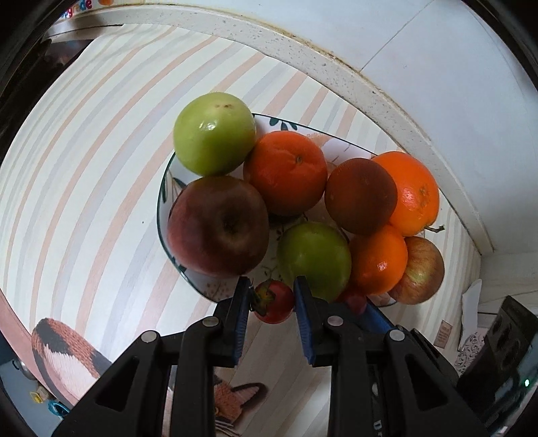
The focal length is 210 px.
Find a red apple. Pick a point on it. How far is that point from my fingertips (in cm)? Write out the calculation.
Where the fingertips would meet: pixel (270, 281), depth: about 13.1 cm
Red apple: pixel (219, 219), depth: about 10.1 cm
Ahead = object depth - fingertip depth = 10.1 - 13.1 = -3.0 cm
Right of the fingertips: about -2.5 cm
Down from the fingertips: about -3.9 cm
Total distance = sqrt(ahead^2 + right^2 + down^2) = sqrt((-3.0)^2 + (-2.5)^2 + (-3.9)^2) = 5.5 cm
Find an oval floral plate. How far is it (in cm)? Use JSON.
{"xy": [337, 151], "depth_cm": 18.5}
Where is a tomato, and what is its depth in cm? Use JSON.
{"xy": [273, 299], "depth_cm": 11.0}
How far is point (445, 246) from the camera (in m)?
0.26
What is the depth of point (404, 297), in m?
0.14
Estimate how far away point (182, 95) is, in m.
0.17
